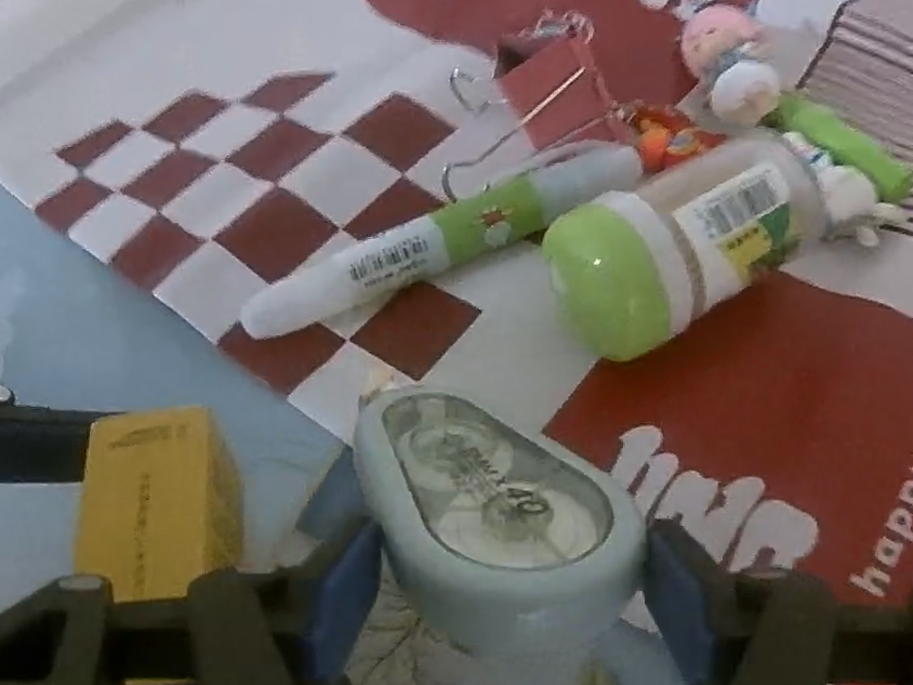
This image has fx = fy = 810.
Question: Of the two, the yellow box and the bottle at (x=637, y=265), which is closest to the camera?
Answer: the yellow box

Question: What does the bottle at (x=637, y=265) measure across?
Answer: 4.1 cm

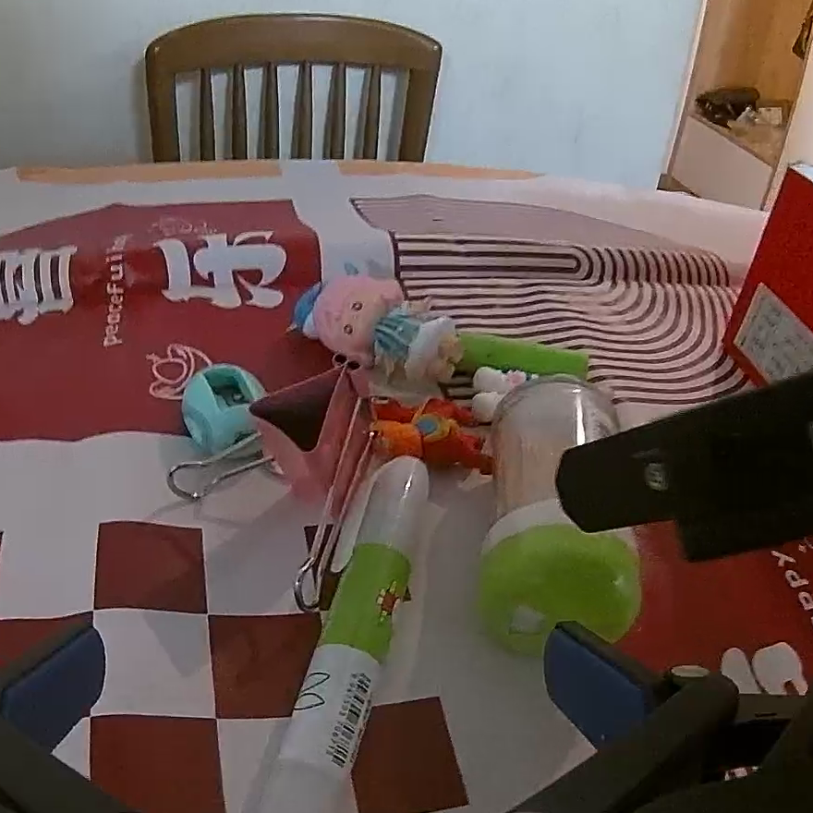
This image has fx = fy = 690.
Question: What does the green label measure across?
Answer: 1.7 cm

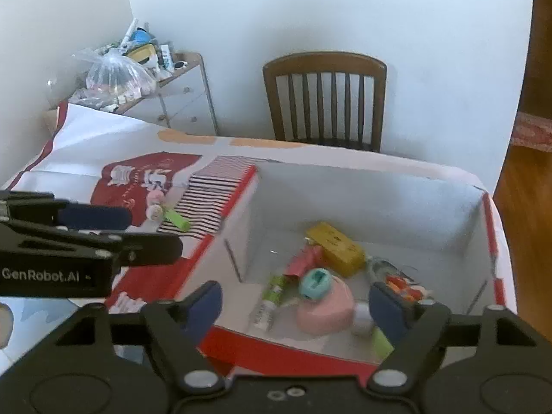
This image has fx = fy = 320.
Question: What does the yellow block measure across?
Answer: 3.9 cm

